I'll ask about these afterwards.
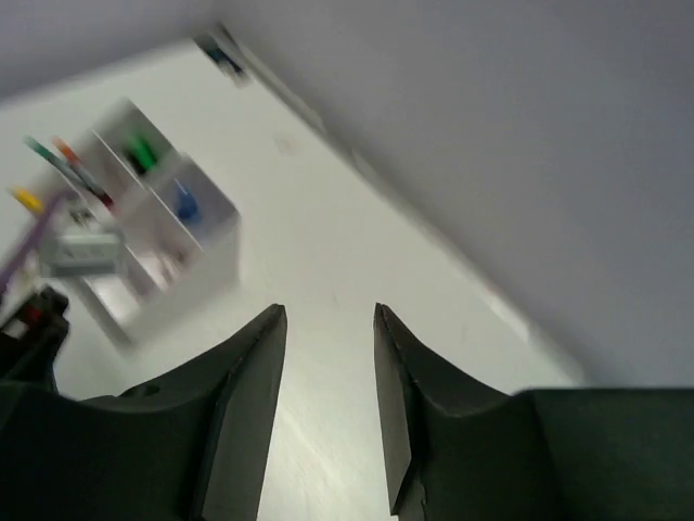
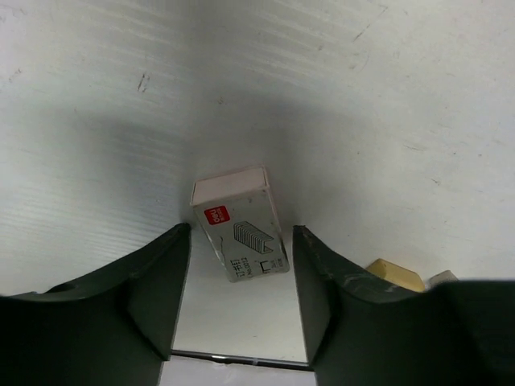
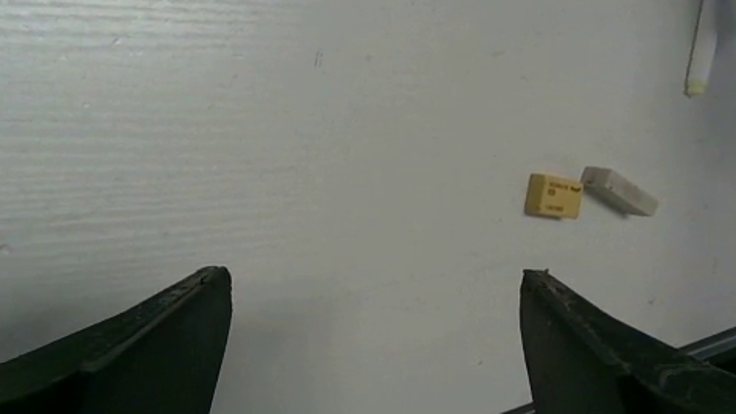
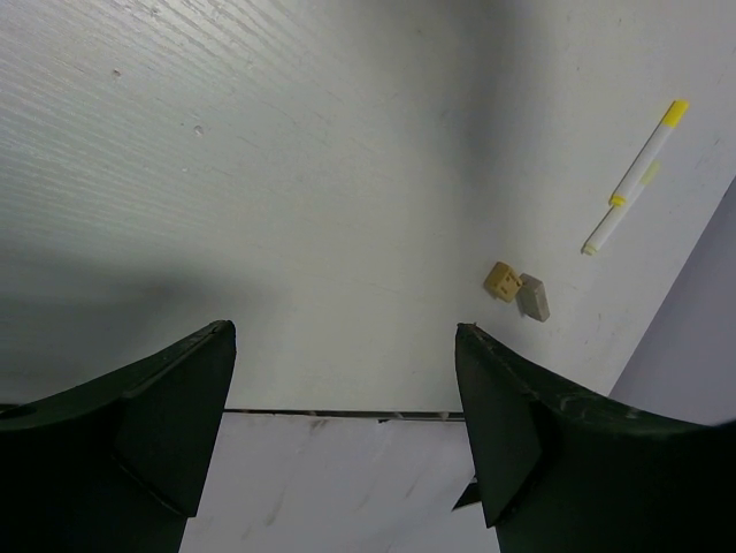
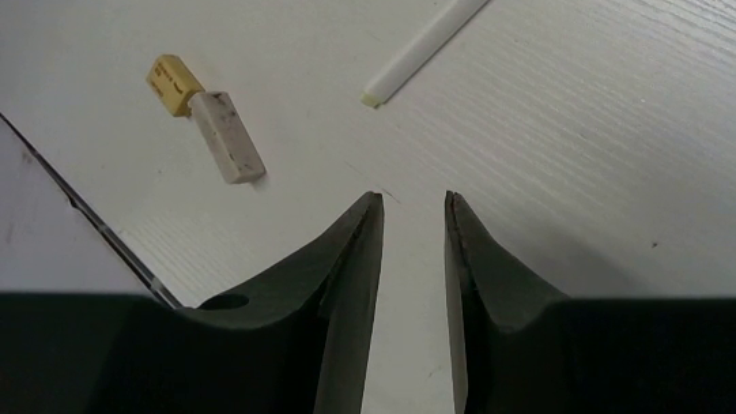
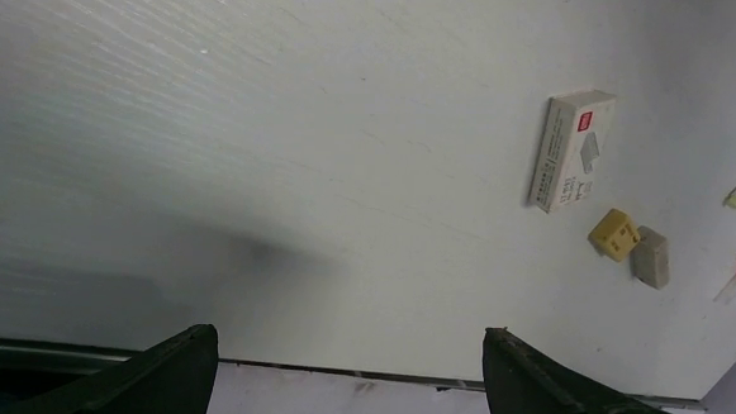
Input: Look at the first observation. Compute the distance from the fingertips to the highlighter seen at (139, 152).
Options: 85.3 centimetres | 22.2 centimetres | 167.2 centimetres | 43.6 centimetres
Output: 43.6 centimetres
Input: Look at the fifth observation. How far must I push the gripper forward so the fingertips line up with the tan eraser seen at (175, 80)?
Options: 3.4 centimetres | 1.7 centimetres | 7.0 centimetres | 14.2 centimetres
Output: 14.2 centimetres
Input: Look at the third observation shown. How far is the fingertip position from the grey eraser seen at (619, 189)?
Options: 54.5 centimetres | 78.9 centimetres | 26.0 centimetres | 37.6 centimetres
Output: 26.0 centimetres
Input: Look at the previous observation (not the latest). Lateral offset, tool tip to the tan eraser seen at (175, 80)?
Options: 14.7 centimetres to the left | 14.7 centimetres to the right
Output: 14.7 centimetres to the left
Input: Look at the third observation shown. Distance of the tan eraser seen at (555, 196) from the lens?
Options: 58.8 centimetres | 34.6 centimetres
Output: 34.6 centimetres
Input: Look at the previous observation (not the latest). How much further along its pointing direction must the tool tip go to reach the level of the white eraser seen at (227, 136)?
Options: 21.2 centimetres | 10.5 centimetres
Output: 10.5 centimetres
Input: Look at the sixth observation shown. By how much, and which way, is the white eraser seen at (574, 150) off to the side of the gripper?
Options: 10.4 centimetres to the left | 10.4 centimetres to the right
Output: 10.4 centimetres to the right
